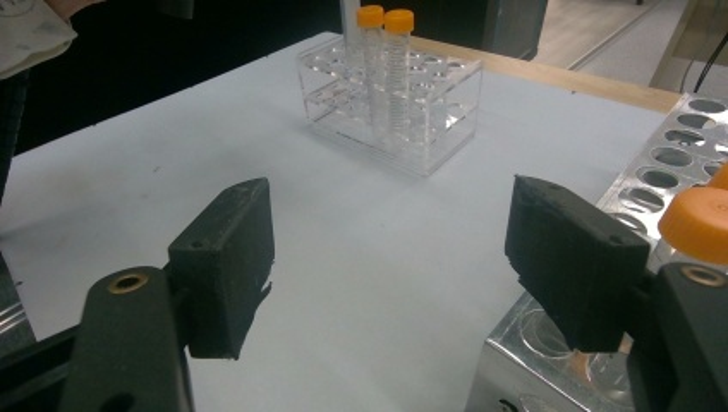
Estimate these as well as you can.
The depth of the metal rack at x=687, y=146 is 8.0 inches.
Out of the spot at x=651, y=21 and the spot at x=550, y=218, the one further from the camera is the spot at x=651, y=21.
From the lens, the spot at x=244, y=318 is about 3.2 inches away.
